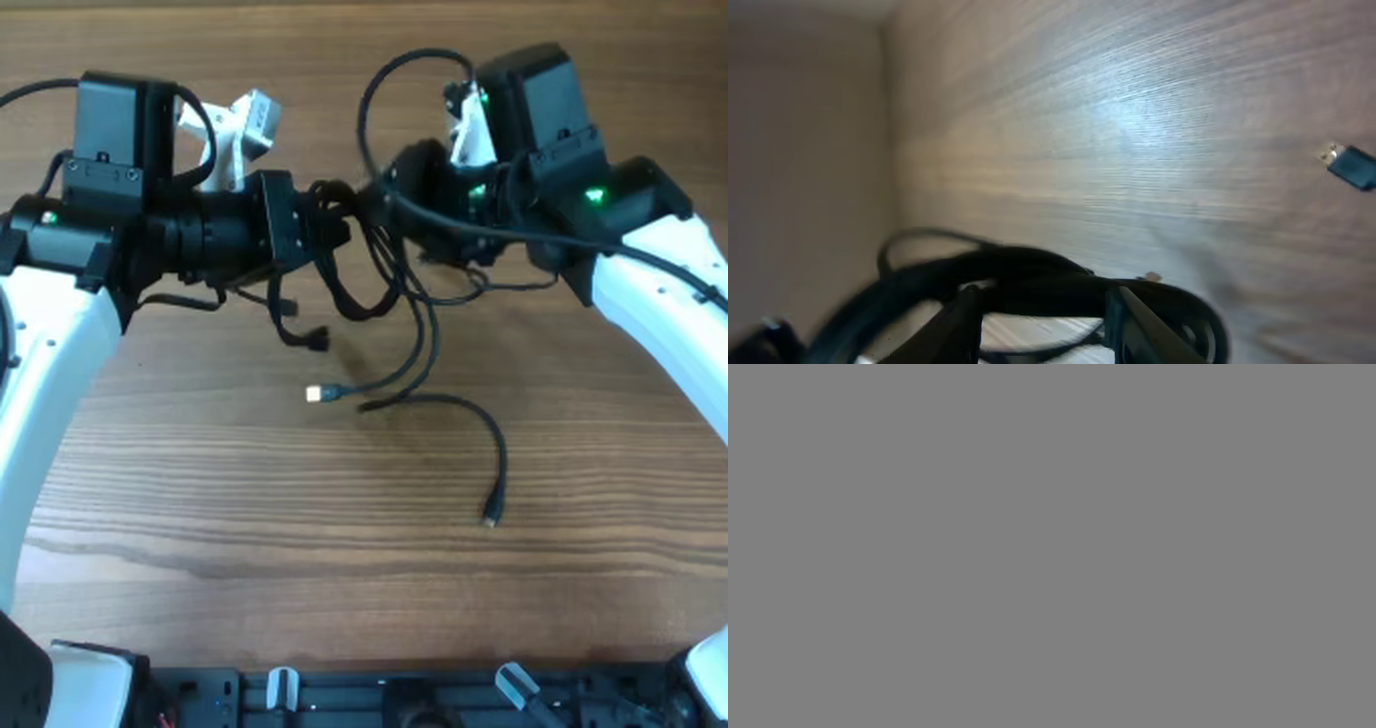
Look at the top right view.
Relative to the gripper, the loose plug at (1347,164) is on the right.
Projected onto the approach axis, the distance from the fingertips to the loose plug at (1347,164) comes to 107 mm.
